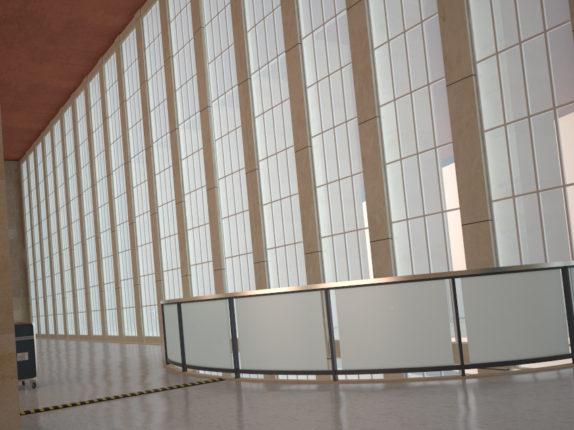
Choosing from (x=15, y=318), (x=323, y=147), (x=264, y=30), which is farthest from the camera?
(x=15, y=318)

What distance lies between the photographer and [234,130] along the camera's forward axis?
24.3 metres

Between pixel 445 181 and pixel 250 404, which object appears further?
pixel 445 181

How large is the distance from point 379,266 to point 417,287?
7.10 m

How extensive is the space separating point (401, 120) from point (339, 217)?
3.74 metres

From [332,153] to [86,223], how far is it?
2728 cm

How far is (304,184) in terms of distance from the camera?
20217 mm

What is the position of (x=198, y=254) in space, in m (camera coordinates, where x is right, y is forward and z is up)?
(-4.06, 27.14, -1.79)

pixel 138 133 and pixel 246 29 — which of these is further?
pixel 138 133

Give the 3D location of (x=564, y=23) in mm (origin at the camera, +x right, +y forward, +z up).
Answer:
(5756, 12975, 3951)

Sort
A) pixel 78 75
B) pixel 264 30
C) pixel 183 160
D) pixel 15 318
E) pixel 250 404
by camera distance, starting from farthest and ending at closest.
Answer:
1. pixel 15 318
2. pixel 78 75
3. pixel 183 160
4. pixel 264 30
5. pixel 250 404

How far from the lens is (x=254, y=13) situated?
2302 centimetres

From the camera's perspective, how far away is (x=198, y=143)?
2698 cm

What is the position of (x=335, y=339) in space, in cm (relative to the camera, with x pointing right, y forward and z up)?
(158, 1905, -400)

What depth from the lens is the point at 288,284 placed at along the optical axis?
21.2 m

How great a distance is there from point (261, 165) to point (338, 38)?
5742 millimetres

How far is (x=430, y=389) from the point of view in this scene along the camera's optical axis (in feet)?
29.6

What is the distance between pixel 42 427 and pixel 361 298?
18.2 ft

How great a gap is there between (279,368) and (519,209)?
6.70 m

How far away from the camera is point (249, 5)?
2336 cm

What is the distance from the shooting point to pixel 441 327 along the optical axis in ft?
32.8

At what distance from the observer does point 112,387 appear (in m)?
12.4
